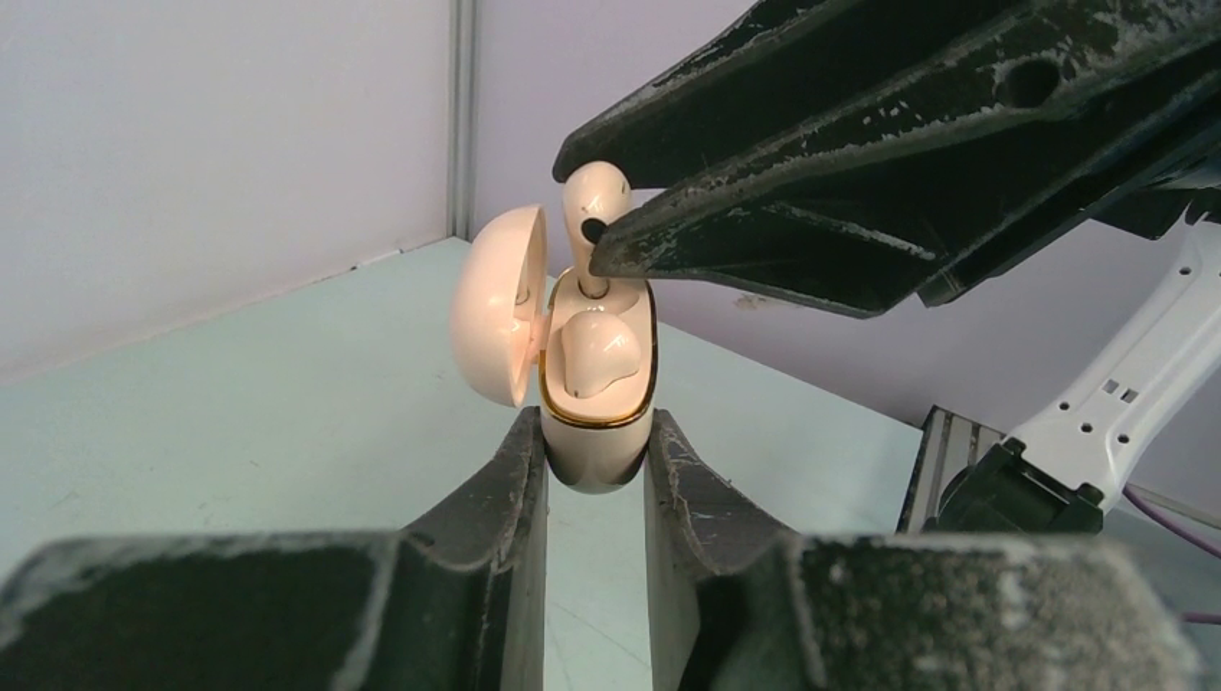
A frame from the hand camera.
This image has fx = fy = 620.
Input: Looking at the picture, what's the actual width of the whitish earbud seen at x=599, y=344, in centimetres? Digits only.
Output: 1.5
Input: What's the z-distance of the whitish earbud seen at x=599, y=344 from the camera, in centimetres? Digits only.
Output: 11.3
